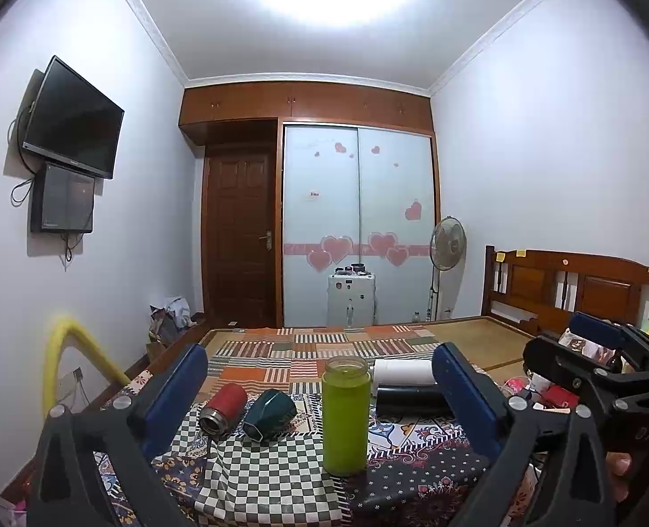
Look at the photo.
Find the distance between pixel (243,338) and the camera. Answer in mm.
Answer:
1411 mm.
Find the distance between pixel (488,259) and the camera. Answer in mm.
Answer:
1711 mm.
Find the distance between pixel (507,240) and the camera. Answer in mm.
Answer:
1542 mm.
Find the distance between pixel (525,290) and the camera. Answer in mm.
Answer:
1349 mm.
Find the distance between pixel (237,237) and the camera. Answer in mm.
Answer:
2914 mm.
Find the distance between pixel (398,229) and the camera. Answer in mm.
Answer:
2465 mm.
